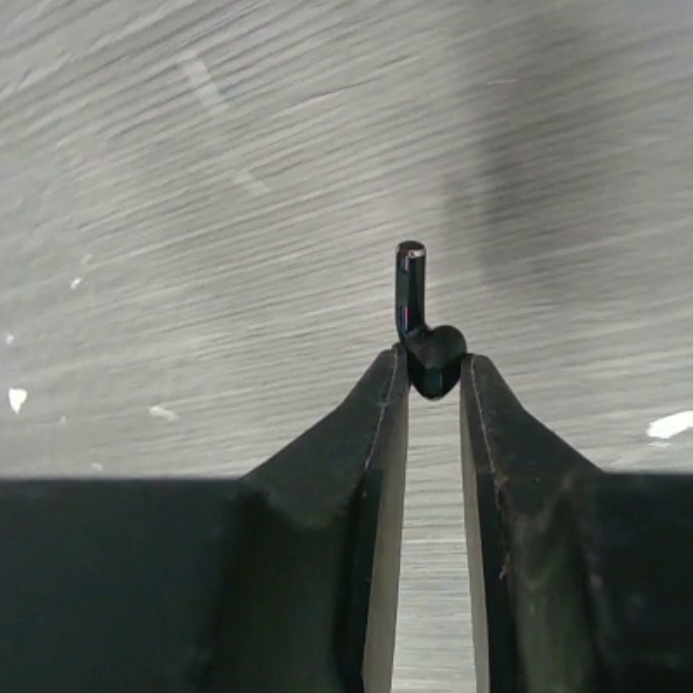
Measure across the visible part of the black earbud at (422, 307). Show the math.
Physical span: about 3.4 cm
Edge pixels: (405, 241), (446, 394)
Span in the image = sqrt((446 - 405)^2 + (394 - 241)^2) = 158 px
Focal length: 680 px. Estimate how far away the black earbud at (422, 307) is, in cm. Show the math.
Depth = focal length * physical span / span in the image = 680 * 3.4 / 158 = 14.6 cm
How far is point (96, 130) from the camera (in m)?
0.18
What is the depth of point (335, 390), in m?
0.20
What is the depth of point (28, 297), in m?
0.22
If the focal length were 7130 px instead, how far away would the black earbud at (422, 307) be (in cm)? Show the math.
Depth = focal length * physical span / span in the image = 7130 * 3.4 / 158 = 153.4 cm
